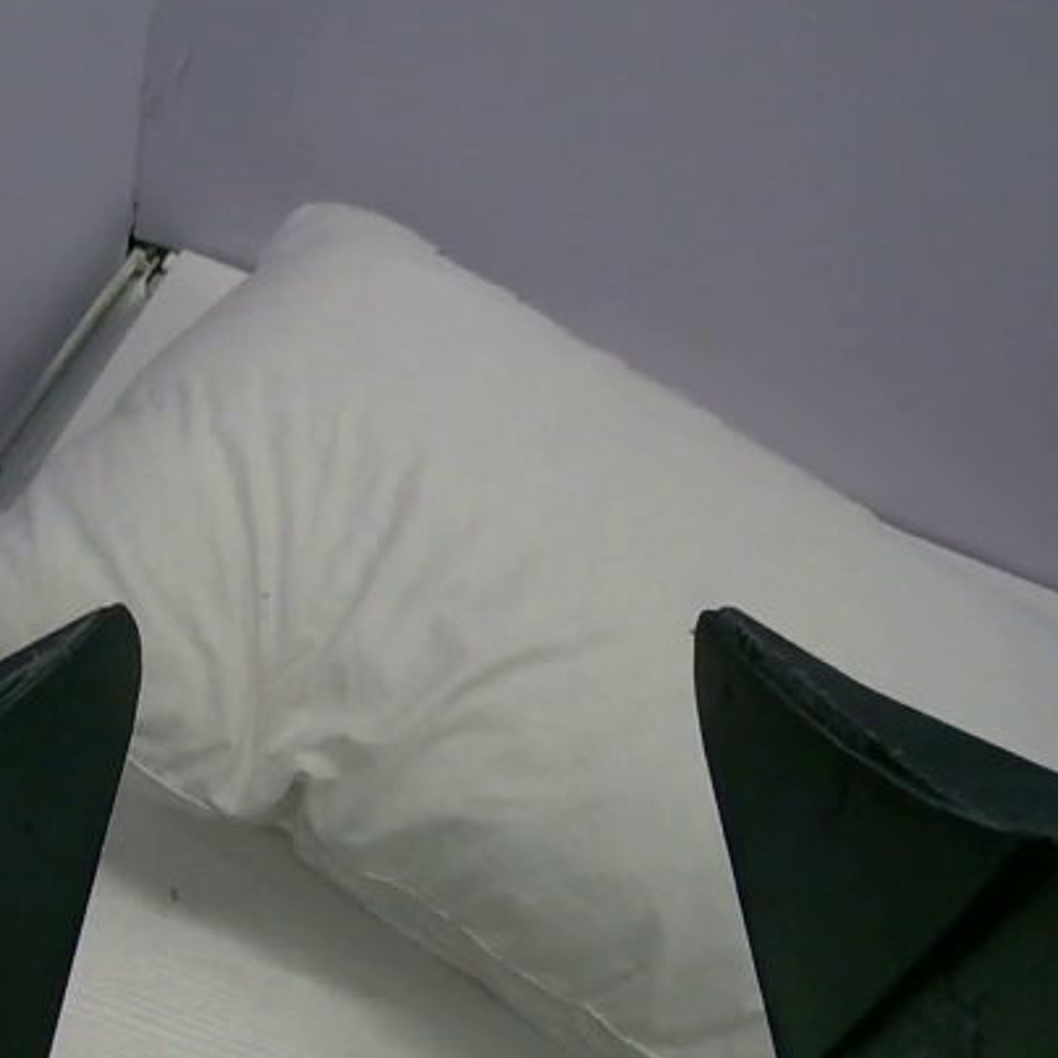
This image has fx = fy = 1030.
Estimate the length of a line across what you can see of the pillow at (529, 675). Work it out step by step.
True span ~ 31.3 cm
Endpoints: (390, 923), (684, 400)
Apparent span = sqrt((684 - 390)**2 + (923 - 400)**2) = 600 px
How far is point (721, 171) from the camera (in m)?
0.672
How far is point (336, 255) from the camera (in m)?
0.573
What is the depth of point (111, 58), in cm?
65.0
